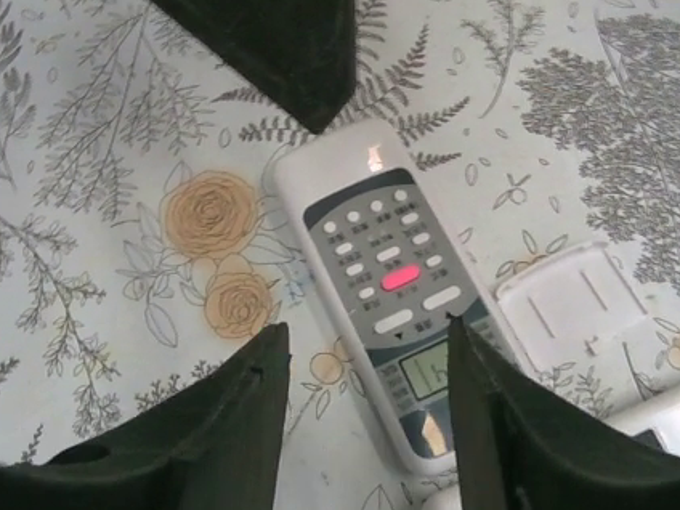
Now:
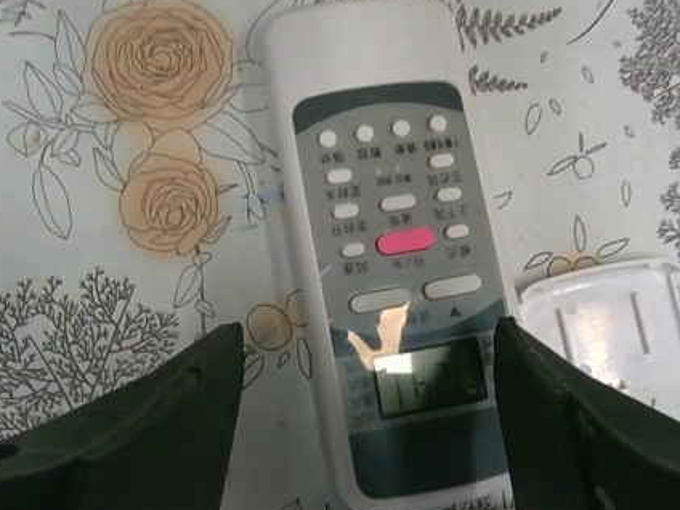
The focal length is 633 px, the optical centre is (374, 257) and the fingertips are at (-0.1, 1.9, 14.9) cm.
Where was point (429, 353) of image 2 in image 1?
[438, 348]
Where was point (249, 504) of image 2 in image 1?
[345, 497]
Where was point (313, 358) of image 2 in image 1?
[362, 378]
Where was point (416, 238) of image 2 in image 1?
[406, 273]
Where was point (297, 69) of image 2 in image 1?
[298, 190]
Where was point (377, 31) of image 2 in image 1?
[343, 150]
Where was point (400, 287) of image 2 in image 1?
[405, 309]
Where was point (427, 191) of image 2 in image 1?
[406, 241]
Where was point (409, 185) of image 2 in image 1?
[393, 240]
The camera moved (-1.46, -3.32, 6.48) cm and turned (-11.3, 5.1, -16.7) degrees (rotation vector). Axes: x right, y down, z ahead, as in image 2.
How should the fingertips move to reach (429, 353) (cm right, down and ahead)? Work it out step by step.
Same point in image 1: (438, 348)
Lens distortion: small
With the camera's turn undone = (438, 348) rotated by (11.3, -5.1, 16.7) degrees = (371, 230)
Shift in y = 230 - 353 = -123 px
Pixels from centre = 230 - 257 = -27 px
Depth = (focal length * move down - pixels from centre * move ahead) / shift = (633 * (-3.32) - (-27) * 6.48) / (-123) = (-2101.56 - (-174.96)) / (-123) = -1926.6 / (-123) = 15.7 cm
Right of the camera = (x - centre x) * depth / focal length = (429 - 374) * 15.7 / 633 = 1.4 cm
Down from the camera = (y - centre y) * depth / focal length = (353 - 257) * 15.7 / 633 = 2.4 cm
Offset = (right, down, depth) - fingertips = (1.4, 2.4, 15.7) - (-0.1, 1.9, 14.9) = (1.5, 0.5, 0.8) cm
Would closing now pinch that exact spot? yes
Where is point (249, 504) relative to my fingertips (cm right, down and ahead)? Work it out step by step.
Same point in image 1: (345, 497)
Lens distortion: small
With the camera's turn undone = (345, 497) rotated by (11.3, -5.1, 16.7) degrees = (244, 341)
Shift in y = 341 - 504 = -163 px
Pixels from centre = 341 - 257 = 84 px
Depth = (focal length * move down - pixels from centre * move ahead) / shift = (633 * (-3.32) - 84 * 6.48) / (-163) = (-2101.56 - 544.32) / (-163) = -2645.88 / (-163) = 16.2 cm
Right of the camera = (x - centre x) * depth / focal length = (249 - 374) * 16.2 / 633 = -3.2 cm
Down from the camera = (y - centre y) * depth / focal length = (504 - 257) * 16.2 / 633 = 6.3 cm
Offset = (right, down, depth) - fingertips = (-3.2, 6.3, 16.2) - (-0.1, 1.9, 14.9) = (-3.1, 4.4, 1.3) cm
Would closing now pinch that exact spot? no
